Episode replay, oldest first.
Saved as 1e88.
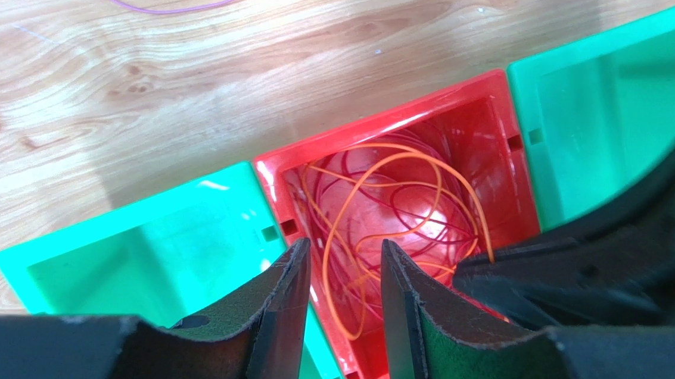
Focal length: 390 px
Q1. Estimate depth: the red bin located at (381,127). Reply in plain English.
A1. That's 17.2 cm.

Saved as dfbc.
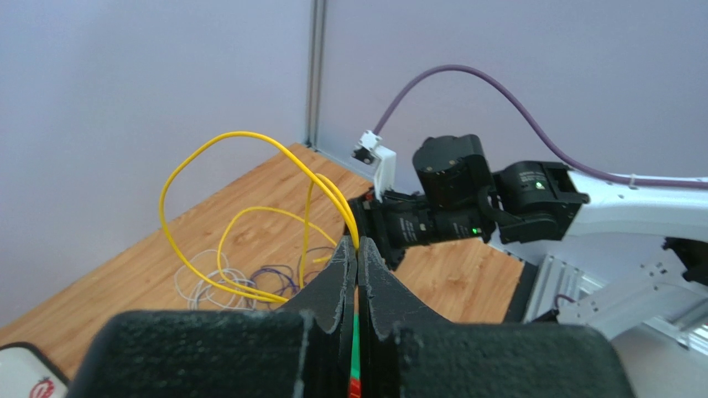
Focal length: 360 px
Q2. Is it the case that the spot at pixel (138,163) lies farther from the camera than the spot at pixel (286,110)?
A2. No

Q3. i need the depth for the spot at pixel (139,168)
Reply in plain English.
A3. 66.8 cm.

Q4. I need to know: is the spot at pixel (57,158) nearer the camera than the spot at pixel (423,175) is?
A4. No

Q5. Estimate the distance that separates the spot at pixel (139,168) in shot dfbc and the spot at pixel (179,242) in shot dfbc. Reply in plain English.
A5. I'd say 17.5 cm.

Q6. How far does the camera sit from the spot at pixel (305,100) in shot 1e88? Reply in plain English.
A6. 24.4 cm from the camera.

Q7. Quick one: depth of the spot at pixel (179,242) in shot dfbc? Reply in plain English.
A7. Around 75.7 cm.

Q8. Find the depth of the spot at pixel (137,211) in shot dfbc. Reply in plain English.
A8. 70.8 cm or so.

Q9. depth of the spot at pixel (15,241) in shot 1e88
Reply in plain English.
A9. It's roughly 24.9 cm from the lens.

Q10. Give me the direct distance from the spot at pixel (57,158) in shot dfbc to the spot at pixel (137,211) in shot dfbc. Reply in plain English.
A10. I get 19.1 cm.

